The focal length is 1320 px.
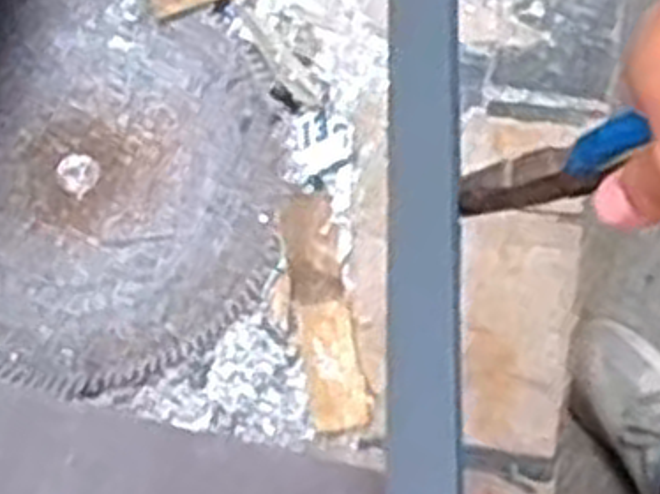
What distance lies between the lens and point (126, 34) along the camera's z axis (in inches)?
30.60

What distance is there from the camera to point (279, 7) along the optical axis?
2.573 feet

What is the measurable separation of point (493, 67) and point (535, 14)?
4.1 cm

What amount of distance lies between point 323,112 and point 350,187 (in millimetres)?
49

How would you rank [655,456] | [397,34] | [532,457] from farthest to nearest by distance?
[655,456], [532,457], [397,34]

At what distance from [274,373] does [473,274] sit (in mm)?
124

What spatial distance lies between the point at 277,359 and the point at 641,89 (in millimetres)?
348

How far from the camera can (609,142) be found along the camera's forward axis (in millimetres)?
487

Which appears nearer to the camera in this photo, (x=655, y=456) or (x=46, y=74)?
(x=46, y=74)

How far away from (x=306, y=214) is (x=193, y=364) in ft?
0.35

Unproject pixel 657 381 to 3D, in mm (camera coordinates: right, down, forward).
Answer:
(343, 141, 1388)

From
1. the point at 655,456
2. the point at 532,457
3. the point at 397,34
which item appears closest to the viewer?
the point at 397,34

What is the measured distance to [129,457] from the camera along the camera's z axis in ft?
2.10

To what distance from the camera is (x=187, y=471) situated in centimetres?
64.1

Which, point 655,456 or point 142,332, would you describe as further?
point 655,456

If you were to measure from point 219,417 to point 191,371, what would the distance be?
0.100ft

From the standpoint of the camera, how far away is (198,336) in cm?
74.4

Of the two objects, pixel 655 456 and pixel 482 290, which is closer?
pixel 482 290

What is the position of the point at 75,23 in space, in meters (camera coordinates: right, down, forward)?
(-0.150, -0.132, 0.782)

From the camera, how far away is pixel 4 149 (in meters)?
0.77

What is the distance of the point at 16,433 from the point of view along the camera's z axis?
63.9 cm

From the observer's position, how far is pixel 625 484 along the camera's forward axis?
1.42 metres

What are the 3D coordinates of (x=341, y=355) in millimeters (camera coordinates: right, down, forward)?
(6, 60, 734)
